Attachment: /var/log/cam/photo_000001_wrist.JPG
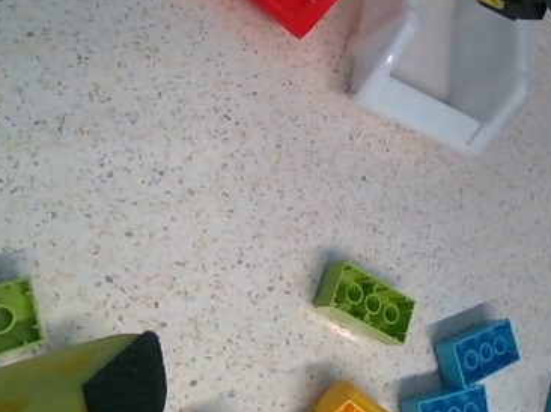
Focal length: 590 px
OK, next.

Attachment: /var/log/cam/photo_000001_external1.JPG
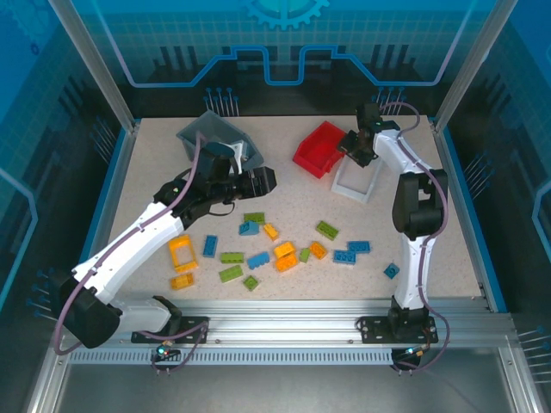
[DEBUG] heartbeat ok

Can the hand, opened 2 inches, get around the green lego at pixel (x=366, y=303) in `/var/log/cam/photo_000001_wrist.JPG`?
yes
